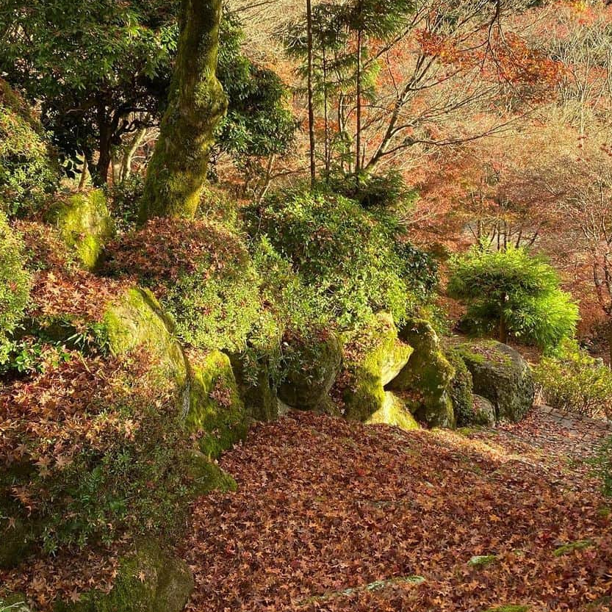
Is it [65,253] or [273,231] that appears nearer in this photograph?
[65,253]

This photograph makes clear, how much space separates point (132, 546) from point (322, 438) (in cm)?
415

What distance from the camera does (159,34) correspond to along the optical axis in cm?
820

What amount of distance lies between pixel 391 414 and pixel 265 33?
406 inches

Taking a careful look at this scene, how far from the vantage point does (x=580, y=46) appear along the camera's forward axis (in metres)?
20.2

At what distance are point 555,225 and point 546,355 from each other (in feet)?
18.2

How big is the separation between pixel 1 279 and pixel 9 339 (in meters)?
0.48

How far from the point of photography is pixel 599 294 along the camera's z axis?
748 inches

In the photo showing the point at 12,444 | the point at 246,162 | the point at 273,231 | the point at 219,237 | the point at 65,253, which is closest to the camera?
the point at 12,444

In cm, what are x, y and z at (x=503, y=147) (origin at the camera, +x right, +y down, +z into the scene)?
(627, -501, 1841)

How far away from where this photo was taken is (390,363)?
10495 millimetres

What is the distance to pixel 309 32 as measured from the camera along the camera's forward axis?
1078cm

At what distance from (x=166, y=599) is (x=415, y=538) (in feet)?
7.79

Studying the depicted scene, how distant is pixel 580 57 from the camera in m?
20.2

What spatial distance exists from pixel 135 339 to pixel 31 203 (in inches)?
77.7

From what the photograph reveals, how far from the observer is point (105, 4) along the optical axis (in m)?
7.80

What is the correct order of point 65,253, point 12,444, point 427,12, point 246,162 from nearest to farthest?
point 12,444 < point 65,253 < point 246,162 < point 427,12

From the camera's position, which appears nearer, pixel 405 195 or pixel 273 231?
pixel 273 231

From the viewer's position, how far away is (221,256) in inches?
294

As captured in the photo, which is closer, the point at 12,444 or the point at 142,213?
the point at 12,444

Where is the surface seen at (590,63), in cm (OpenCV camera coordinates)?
(991, -843, 2031)

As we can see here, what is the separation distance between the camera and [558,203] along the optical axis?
1779 cm

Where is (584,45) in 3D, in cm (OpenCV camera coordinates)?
(966, -899, 2023)
